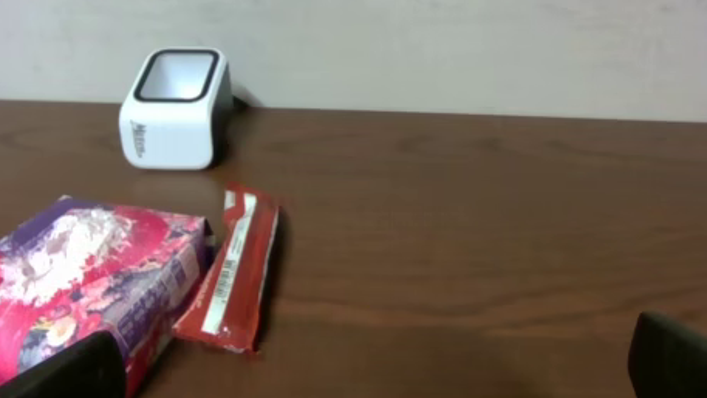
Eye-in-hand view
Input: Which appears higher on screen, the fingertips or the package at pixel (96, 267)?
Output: the package at pixel (96, 267)
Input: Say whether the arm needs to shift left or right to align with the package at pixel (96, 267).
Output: left
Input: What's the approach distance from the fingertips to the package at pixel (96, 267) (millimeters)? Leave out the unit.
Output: 164
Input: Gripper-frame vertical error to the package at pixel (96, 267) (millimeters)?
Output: down: 88
